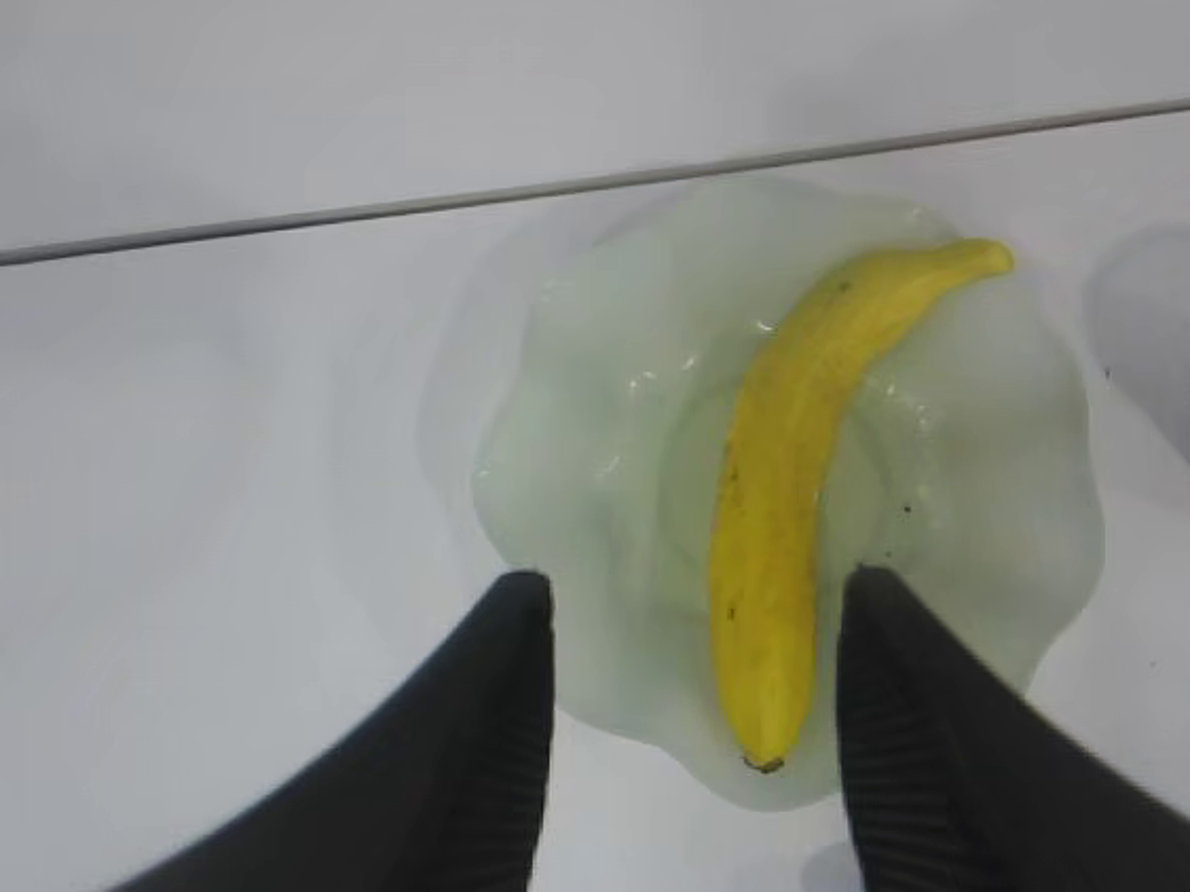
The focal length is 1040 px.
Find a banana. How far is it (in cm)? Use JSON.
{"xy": [800, 383], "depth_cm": 38.0}
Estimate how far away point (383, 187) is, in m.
0.436
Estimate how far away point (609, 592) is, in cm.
38.8
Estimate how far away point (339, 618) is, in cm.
39.7
